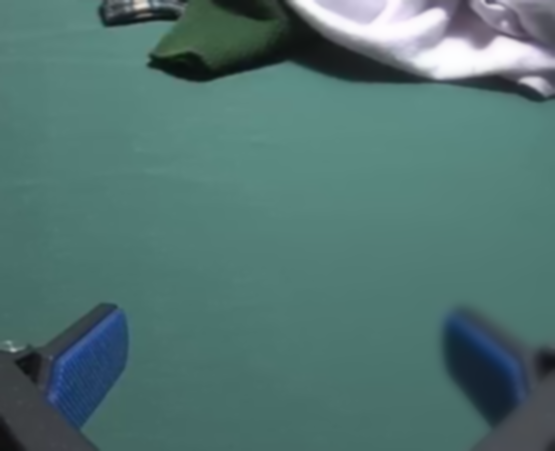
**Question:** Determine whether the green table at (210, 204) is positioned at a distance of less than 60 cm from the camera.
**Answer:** Yes

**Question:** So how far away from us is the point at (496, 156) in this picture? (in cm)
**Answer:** 31.8 cm

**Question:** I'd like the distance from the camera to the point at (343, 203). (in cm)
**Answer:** 29.6 cm

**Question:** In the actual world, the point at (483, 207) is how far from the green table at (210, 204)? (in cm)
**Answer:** 13.3 cm

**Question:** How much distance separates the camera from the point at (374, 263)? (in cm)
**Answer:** 27.4 cm

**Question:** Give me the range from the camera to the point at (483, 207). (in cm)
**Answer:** 29.5 cm

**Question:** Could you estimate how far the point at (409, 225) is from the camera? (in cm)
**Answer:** 28.9 cm

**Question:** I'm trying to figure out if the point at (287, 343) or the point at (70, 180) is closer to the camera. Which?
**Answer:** The point at (287, 343)

